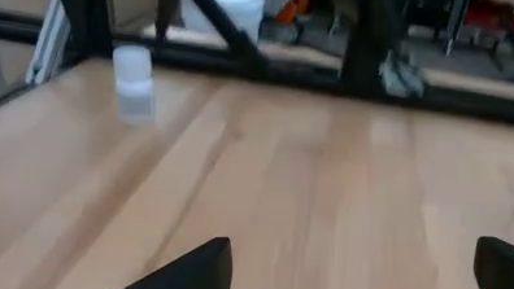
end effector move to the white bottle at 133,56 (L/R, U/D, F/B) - 0.179 m to the left, 0.028 m up, 0.310 m forward
